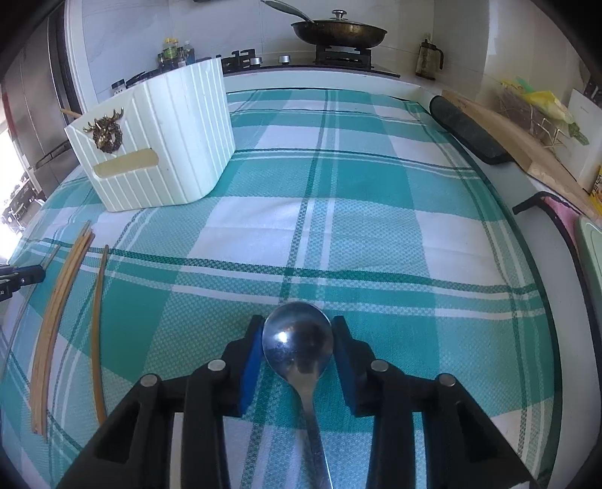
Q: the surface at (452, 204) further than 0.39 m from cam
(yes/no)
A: No
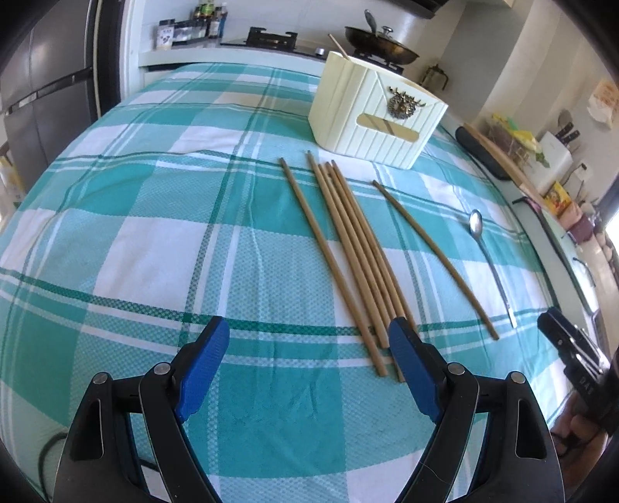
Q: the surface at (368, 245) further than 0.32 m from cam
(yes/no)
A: No
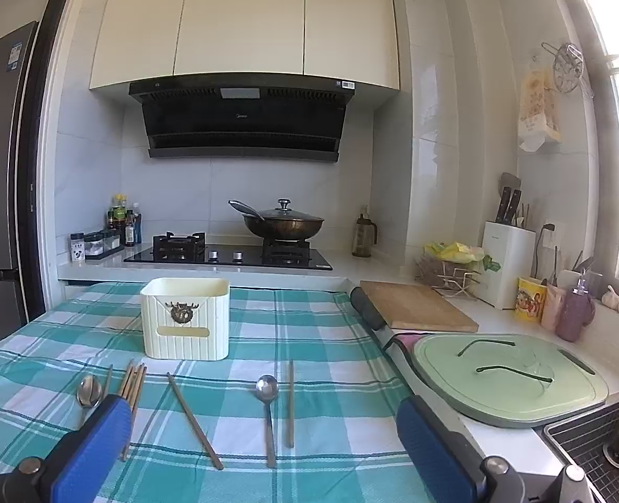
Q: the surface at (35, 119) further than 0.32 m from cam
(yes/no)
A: Yes
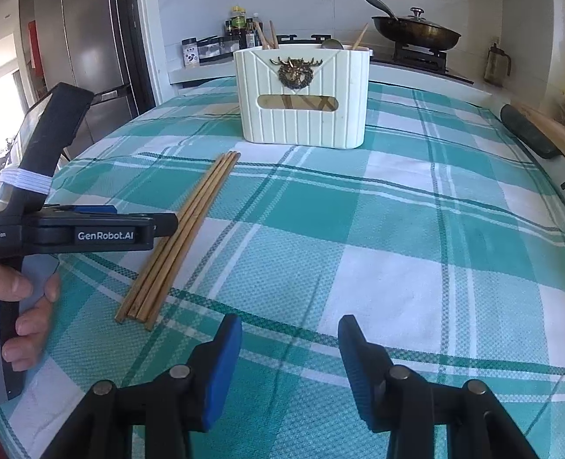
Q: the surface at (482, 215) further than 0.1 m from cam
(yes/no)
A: Yes
